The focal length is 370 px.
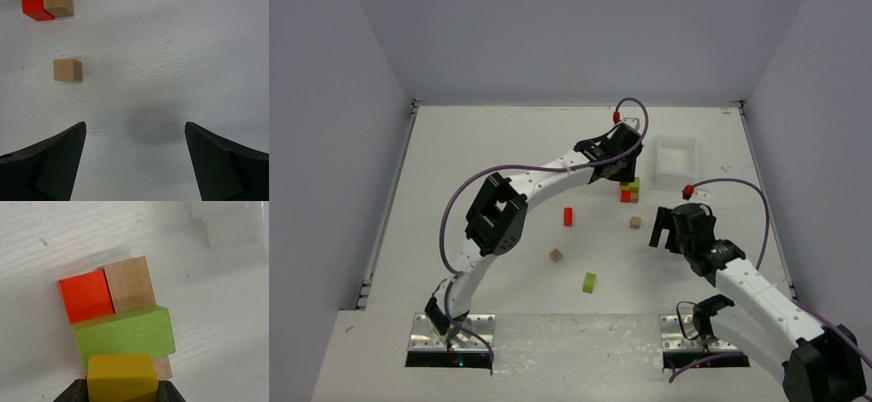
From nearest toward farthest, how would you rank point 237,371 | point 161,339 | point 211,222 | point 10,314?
point 161,339 → point 10,314 → point 211,222 → point 237,371

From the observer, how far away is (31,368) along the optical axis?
0.23 metres

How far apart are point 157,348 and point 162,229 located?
92 millimetres

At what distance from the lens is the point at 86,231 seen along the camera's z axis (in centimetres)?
24.1

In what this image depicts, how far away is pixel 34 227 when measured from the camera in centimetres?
23.3

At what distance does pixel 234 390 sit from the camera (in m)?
0.28

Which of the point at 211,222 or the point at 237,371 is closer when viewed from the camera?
the point at 211,222

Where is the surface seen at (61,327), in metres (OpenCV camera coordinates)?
(-0.047, 0.017, 0.239)

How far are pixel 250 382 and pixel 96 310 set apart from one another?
0.453 ft

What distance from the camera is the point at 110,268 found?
21.9 centimetres

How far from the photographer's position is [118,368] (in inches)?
5.36

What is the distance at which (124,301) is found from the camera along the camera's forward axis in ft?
0.72

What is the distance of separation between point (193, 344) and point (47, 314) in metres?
0.10

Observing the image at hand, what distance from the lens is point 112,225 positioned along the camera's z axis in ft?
0.81

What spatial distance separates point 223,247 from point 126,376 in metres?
0.16

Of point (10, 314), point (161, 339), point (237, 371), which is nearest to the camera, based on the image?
point (161, 339)

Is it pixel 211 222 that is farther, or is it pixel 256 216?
pixel 211 222

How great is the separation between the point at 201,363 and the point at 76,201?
5.46 inches

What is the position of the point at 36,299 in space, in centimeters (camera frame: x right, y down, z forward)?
(-6.1, -0.1, 23.4)

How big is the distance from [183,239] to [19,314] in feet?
0.39

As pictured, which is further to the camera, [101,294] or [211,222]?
[211,222]

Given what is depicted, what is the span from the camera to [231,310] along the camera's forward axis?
271 mm

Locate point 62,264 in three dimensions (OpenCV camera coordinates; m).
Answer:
(-0.045, -0.023, 0.238)
